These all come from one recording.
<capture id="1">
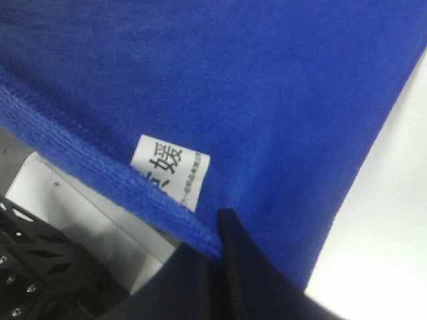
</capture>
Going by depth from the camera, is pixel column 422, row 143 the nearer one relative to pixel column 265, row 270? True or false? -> false
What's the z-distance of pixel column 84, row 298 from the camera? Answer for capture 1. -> Approximately 49.1 centimetres.
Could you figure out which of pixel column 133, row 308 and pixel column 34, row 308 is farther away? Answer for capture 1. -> Pixel column 34, row 308 is further away.
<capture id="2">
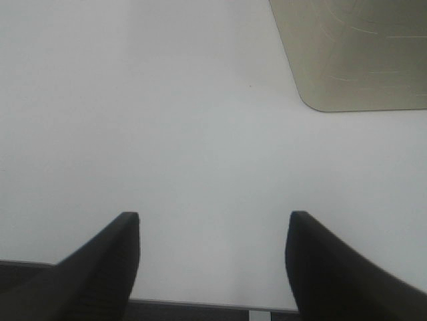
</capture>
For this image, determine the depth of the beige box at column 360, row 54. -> Looks like 34.5 centimetres.
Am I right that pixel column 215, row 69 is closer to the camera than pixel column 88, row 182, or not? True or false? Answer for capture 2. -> false
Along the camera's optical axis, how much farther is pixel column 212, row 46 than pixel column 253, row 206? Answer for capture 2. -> 13.1 centimetres, approximately.
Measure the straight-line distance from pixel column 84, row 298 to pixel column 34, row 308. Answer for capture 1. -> Around 9.0 centimetres, point to point.
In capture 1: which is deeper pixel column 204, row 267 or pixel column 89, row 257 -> I think pixel column 89, row 257.
